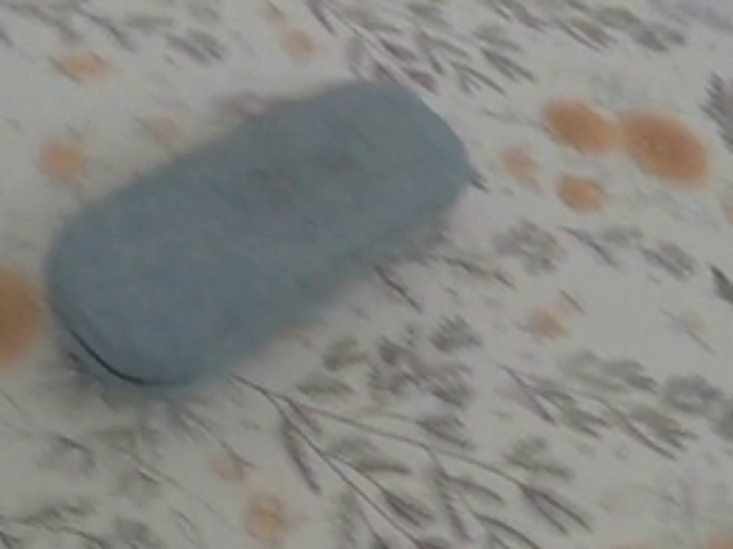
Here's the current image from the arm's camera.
If I'm looking through this camera, how far away is the grey case at (258, 227)? Roughly is fine. Answer in a sentence.
Relative to the camera, the grey case at (258, 227) sits at a depth of 0.34 metres.
Which object has the greater depth, point (52, 326) or point (406, 261)? Answer in a sentence.
Of point (52, 326) and point (406, 261), the more distant from the viewpoint is point (406, 261).
how far away is point (440, 58) from the camera in this shot
Roughly is fine. Answer in a sentence.
The distance between the lens and point (440, 58) is 0.47 metres.
Does point (570, 29) lie beyond 0.24 metres of the camera?
Yes
How much is the distance from the grey case at (258, 227) to point (52, 326)? Roughly is fine. Answer in a sentence.
The estimated distance from point (52, 326) to the grey case at (258, 227) is 0.07 metres.
Work out how much farther point (524, 182) lies from the camera than point (592, 513) does. Roughly is fine. Answer in a sentence.
From the camera, point (524, 182) is more distant than point (592, 513) by 0.08 metres.
